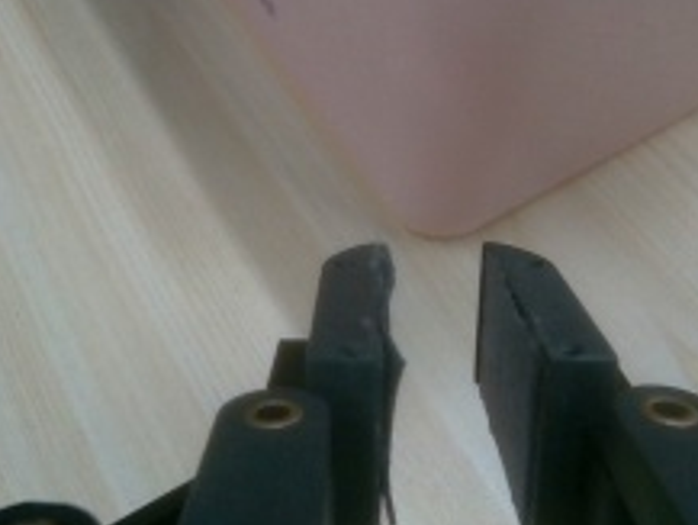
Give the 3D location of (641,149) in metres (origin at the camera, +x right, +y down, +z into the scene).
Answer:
(0.097, -0.037, 0.227)

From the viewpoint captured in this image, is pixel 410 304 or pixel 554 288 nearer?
pixel 554 288

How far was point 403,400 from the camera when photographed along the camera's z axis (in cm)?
18.6

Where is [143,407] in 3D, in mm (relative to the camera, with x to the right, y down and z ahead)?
(-54, 38, 186)

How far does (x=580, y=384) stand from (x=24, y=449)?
156 mm

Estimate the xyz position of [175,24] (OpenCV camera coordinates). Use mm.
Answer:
(-62, -85, 250)

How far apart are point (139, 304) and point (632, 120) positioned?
5.97 inches

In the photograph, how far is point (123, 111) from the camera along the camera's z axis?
231mm

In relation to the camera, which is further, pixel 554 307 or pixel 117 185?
pixel 117 185

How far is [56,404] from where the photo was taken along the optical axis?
18.6cm

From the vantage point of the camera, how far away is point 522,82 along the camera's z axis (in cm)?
14.8

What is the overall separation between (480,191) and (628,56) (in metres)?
0.049

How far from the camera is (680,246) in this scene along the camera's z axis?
21.1cm

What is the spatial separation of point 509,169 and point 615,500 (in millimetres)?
125

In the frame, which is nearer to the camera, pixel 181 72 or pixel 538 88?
pixel 538 88

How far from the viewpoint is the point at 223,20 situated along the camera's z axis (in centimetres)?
25.1

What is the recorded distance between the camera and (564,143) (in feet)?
0.616

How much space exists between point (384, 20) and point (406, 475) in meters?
0.110

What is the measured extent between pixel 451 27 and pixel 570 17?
0.024 meters

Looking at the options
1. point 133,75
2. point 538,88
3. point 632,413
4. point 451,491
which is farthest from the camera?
point 133,75

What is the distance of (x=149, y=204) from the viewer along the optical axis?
0.215 meters

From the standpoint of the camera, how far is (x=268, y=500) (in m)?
0.058

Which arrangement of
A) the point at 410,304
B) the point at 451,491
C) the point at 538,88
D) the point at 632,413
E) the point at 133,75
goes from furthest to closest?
the point at 133,75 > the point at 410,304 > the point at 451,491 > the point at 538,88 > the point at 632,413
